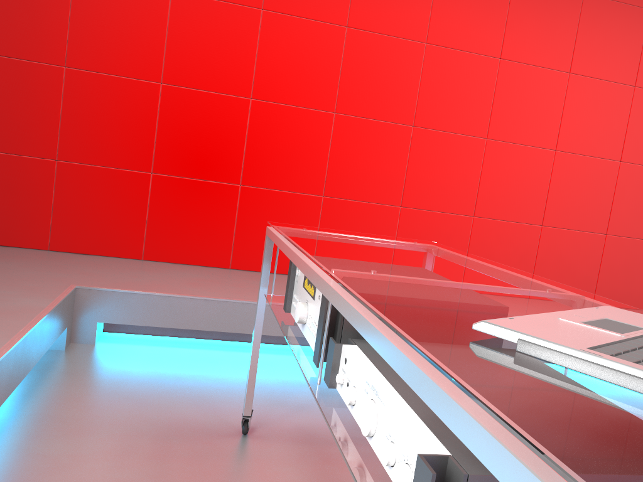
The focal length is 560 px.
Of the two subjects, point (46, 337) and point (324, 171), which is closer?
point (46, 337)

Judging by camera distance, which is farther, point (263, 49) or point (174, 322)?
point (263, 49)

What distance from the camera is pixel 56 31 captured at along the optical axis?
295 cm

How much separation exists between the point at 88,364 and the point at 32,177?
1334 mm

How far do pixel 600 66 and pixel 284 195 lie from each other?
7.35ft

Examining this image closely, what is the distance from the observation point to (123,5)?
3.00 meters

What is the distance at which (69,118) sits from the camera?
301 centimetres

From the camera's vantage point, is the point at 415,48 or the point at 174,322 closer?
the point at 174,322

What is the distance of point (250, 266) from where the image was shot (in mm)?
3325

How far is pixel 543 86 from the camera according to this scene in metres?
3.57

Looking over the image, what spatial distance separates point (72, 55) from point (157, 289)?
1.42 metres

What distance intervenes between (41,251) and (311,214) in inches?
59.7

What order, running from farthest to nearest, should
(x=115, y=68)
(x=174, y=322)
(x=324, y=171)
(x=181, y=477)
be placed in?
(x=324, y=171) → (x=115, y=68) → (x=174, y=322) → (x=181, y=477)

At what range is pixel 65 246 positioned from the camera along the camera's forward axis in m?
3.09

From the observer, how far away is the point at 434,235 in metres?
3.54

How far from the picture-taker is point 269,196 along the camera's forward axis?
3.29 meters

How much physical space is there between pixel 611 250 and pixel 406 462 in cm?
374

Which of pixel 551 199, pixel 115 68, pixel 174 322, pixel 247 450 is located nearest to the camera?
pixel 247 450

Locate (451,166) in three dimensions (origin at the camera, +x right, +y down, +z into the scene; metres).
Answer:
(0.82, -0.47, 3.51)

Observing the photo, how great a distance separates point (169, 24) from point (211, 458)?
238 centimetres

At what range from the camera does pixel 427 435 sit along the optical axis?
2.00ft

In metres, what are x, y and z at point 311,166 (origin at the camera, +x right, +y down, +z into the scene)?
(-0.06, -0.45, 3.32)

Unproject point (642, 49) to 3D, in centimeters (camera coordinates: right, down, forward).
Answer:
(212, -127, 368)
